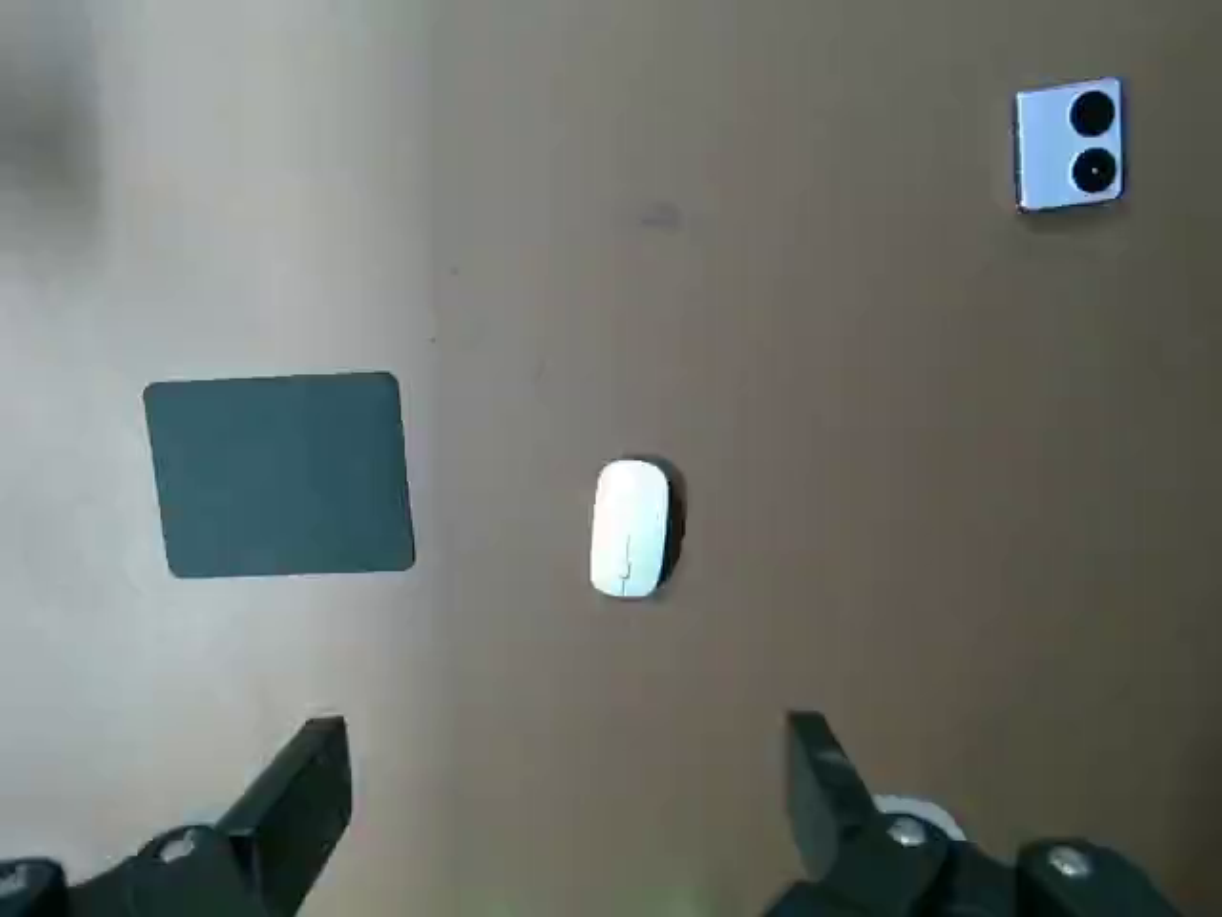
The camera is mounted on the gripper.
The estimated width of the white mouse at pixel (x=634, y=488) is 5.7 cm.
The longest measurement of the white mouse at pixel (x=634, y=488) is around 11.1 cm.
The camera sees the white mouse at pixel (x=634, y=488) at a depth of 57.6 cm.
